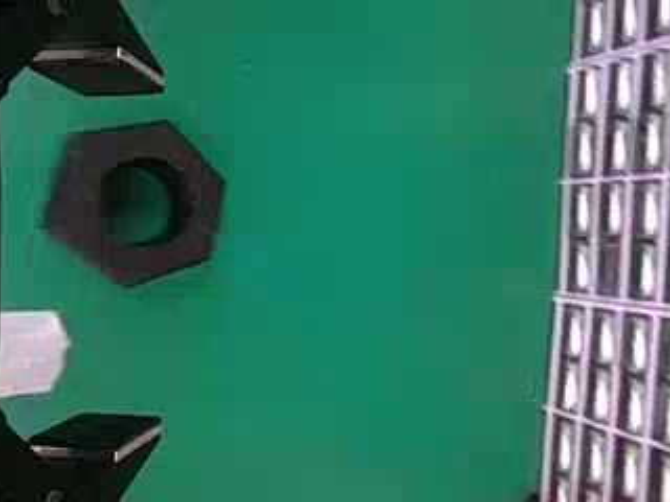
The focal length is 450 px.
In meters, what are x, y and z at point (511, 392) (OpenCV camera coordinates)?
(0.230, 0.183, 0.564)

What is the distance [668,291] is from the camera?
50.6 cm

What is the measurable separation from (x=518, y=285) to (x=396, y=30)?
0.34 metres

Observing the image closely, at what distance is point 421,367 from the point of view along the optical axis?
0.47 m

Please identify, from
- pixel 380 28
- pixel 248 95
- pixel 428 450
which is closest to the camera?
pixel 248 95

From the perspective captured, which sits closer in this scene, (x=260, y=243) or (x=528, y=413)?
(x=260, y=243)

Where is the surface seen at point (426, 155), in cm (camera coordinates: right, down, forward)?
(9.7, -10.0, 47.0)

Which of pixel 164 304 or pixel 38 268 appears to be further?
pixel 164 304

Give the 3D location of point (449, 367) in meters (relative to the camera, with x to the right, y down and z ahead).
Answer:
(0.128, 0.130, 0.495)

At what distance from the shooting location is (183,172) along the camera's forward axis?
11.00 inches

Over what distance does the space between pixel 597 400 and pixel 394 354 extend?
1.072 ft

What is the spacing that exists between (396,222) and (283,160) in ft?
0.44

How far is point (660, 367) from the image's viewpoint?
19.95 inches

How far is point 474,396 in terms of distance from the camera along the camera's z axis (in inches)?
20.54

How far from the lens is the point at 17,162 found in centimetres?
28.1

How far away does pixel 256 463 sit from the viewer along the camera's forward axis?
14.39 inches

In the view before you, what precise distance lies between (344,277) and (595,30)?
1.687 ft

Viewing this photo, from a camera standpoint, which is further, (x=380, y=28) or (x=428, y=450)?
(x=428, y=450)

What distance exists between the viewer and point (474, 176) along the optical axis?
0.52m

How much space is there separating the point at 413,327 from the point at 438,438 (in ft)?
0.44

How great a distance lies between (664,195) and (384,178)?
1.191ft

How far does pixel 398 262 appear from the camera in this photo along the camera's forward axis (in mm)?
451

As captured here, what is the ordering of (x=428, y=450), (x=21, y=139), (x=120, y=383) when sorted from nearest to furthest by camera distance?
(x=21, y=139), (x=120, y=383), (x=428, y=450)
